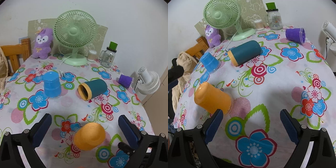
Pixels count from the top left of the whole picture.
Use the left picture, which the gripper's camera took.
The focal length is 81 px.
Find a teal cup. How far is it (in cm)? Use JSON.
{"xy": [92, 88], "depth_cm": 28.4}
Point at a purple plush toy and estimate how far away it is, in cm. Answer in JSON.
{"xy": [42, 44], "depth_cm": 40.8}
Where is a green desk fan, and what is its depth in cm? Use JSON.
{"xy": [75, 37], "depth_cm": 32.2}
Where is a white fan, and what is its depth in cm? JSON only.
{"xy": [149, 83], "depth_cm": 60.0}
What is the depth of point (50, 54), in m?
0.539
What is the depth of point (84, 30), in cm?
30.1
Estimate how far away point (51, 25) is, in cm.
39.3
